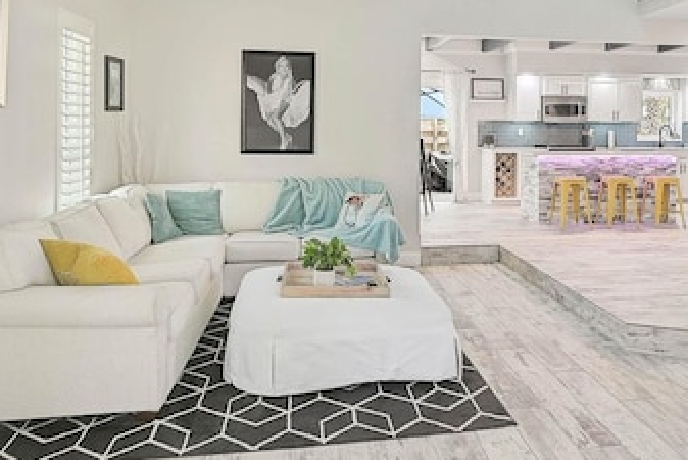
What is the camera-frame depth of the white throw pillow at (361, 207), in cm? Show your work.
Edge pixels: (337, 225), (385, 196)
Actual span parallel to the image plane ≈ 46.2 cm
Apparent span = √((385 - 337)² + (225 - 196)²) = 56 px
Focal length ≈ 660 px
Depth = focal length · actual span / apparent span = 660 · 46.2 / 56 = 544.5 cm
